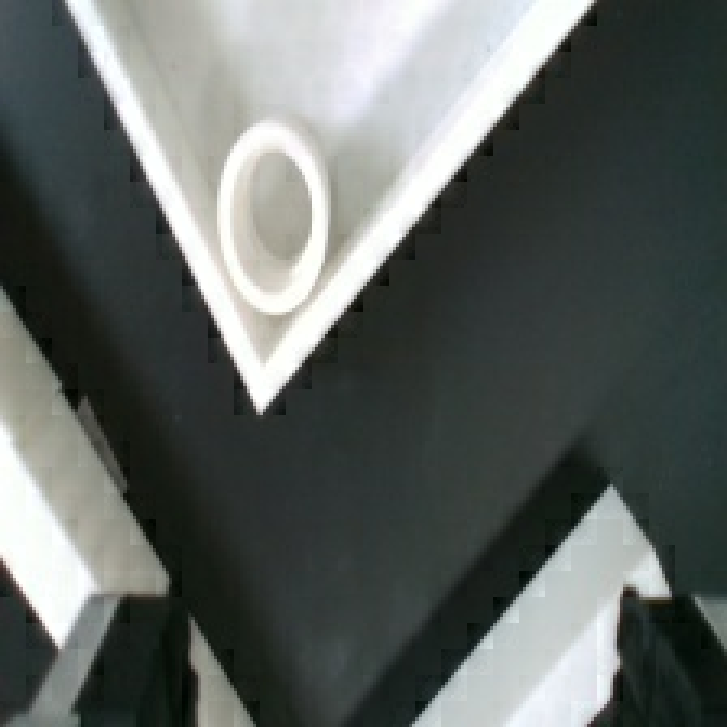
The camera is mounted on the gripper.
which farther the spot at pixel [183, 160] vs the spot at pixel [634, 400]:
spot at pixel [634, 400]
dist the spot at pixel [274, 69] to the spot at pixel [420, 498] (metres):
0.104
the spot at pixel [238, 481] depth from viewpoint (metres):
0.197
